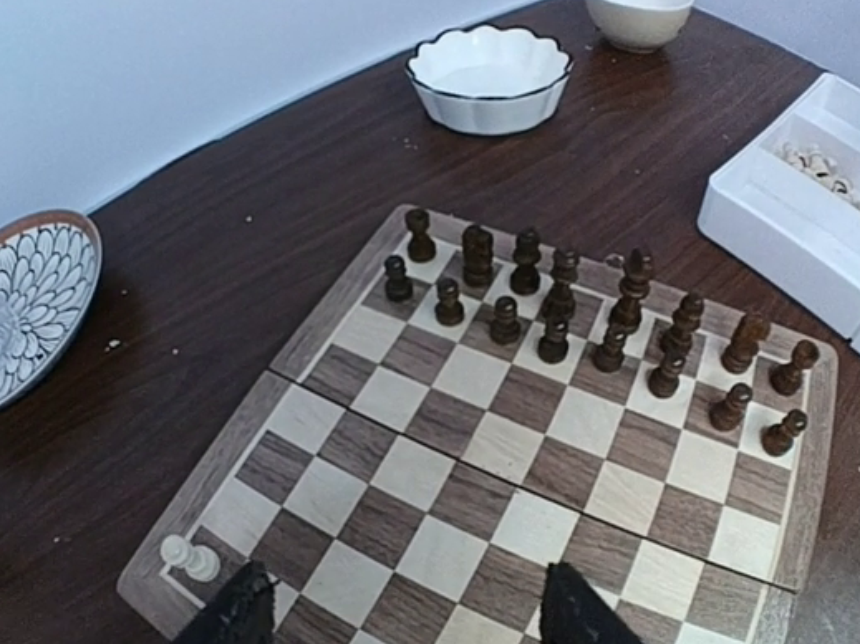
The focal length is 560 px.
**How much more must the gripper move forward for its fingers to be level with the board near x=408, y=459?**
~13.7 centimetres

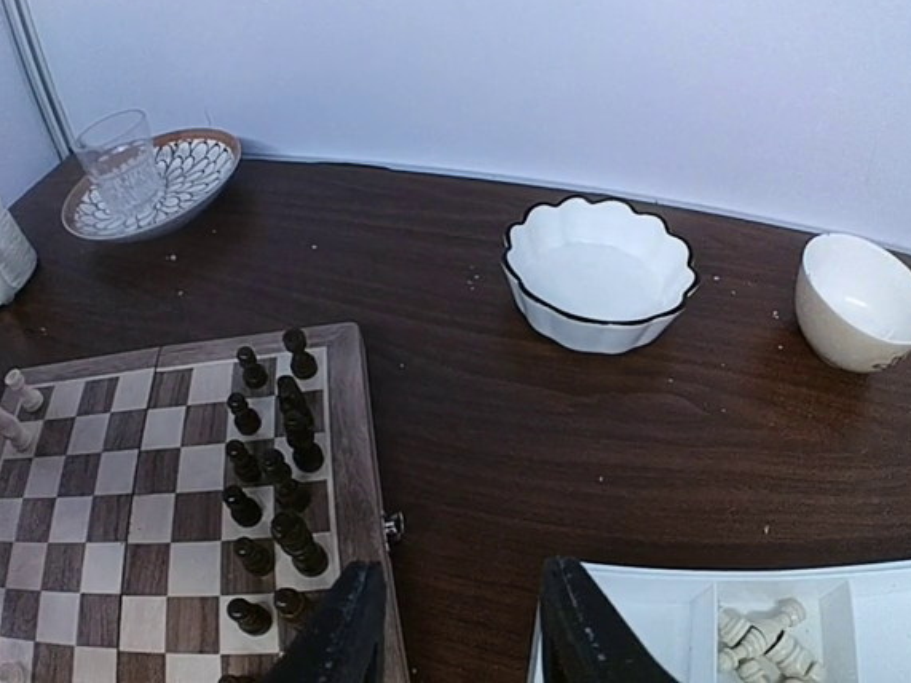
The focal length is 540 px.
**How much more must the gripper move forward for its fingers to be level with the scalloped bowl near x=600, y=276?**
~31.6 centimetres

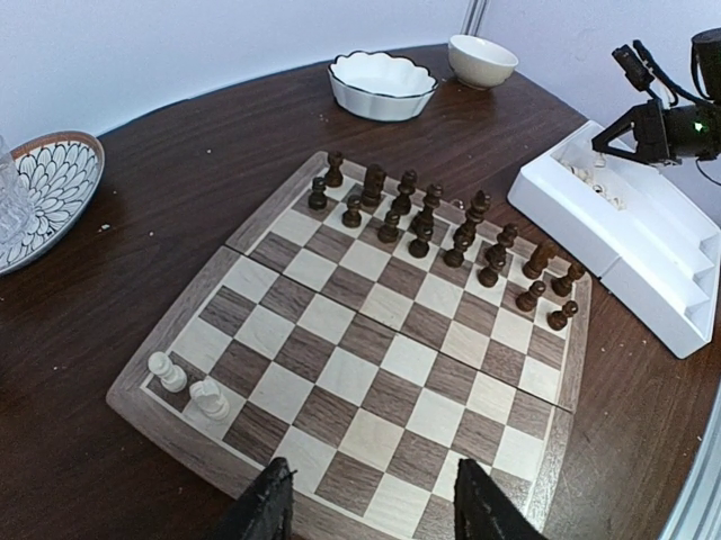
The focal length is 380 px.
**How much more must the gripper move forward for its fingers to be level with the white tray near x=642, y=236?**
~27.0 centimetres

